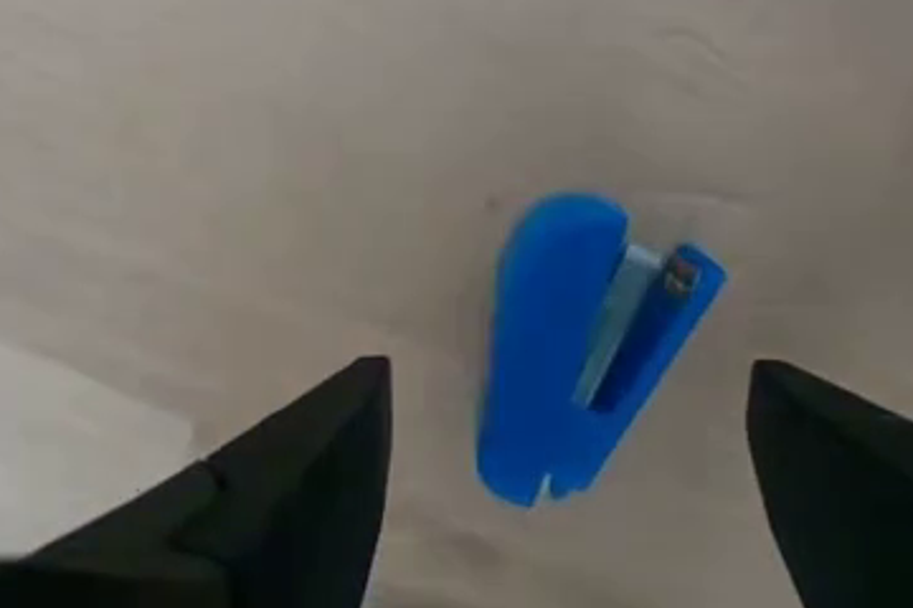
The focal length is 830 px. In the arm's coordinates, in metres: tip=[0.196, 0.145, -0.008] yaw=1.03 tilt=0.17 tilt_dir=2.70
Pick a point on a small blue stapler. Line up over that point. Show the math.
Small blue stapler: at (566, 350)
Spot straight below the gripper: (581, 398)
Offset right in the picture ~ -0.002 m
Offset up in the picture ~ 0.008 m
Picture right, in the arm's axes = (cos(yaw), sin(yaw)) = (cos(1.03), sin(1.03)) = (0.515, 0.857)
Picture up, in the arm's axes = (-sin(yaw), cos(yaw)) = (-0.857, 0.515)
Move = offset right * picture right + offset up * picture up = -0.002 * (0.515, 0.857) + 0.008 * (-0.857, 0.515) = (-0.008, 0.002) m
Target = tip + move = (0.196, 0.145) + (-0.008, 0.002) = (0.188, 0.147) m
Length of the move = sqrt((-0.008)**2 + 0.002**2) = 0.008 m
Lined up to begin with (within 0.02 m)? 0.008 < 0.02, so yes
